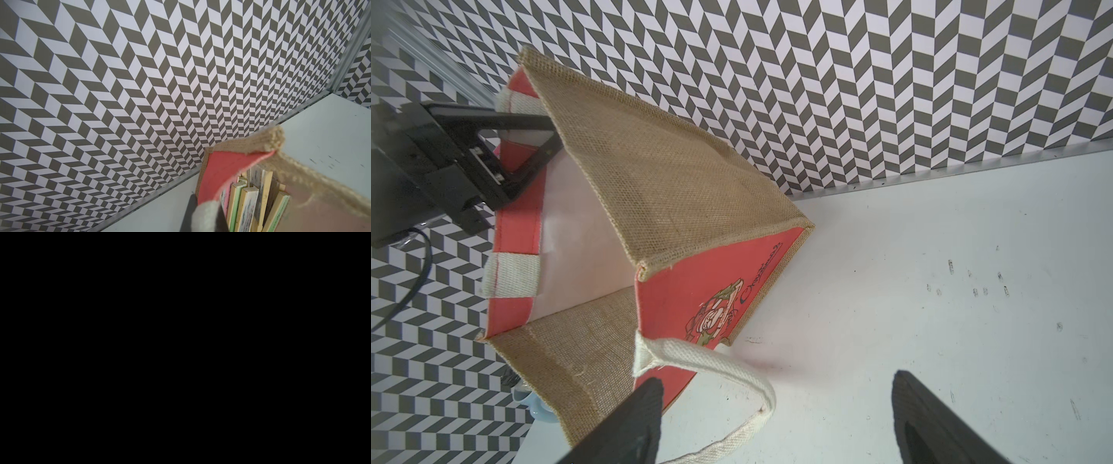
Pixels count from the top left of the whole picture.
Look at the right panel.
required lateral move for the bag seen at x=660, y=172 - left
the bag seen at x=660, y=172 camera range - 17.9 cm
